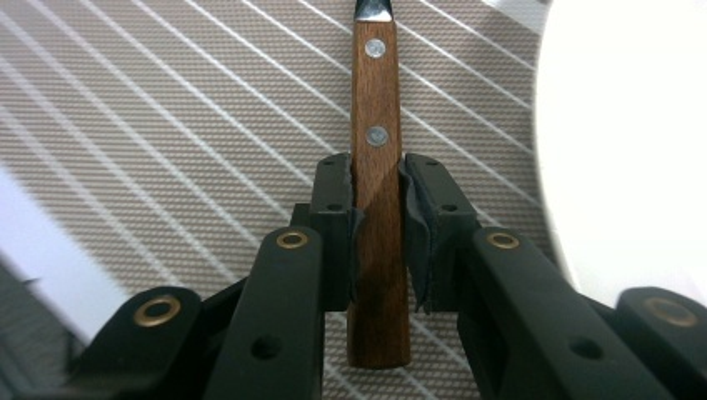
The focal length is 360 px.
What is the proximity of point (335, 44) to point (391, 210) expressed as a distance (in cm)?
7.1

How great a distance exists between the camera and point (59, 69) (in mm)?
143

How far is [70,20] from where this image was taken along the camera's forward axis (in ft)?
0.49

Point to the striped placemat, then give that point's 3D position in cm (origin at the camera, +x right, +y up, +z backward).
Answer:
(165, 150), at (-6.7, 1.8, -12.9)

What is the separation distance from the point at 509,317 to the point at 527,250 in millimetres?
18

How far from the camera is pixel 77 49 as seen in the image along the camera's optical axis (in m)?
0.14

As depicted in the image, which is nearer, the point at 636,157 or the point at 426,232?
the point at 426,232

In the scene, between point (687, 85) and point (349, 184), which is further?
point (687, 85)

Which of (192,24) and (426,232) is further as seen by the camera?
(192,24)

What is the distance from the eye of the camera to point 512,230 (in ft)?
0.25

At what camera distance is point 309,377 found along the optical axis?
4.6 centimetres

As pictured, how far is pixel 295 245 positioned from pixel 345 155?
1.70 inches

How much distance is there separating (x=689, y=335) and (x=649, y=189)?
2.70 inches

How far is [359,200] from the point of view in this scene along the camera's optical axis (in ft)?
0.34

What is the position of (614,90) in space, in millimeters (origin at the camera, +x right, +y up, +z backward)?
(85, 36, -117)

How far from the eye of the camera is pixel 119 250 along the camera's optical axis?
0.12 m

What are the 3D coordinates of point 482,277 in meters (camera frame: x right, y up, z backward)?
(0.024, -0.014, -0.068)

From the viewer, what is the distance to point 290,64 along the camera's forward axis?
13.3 centimetres
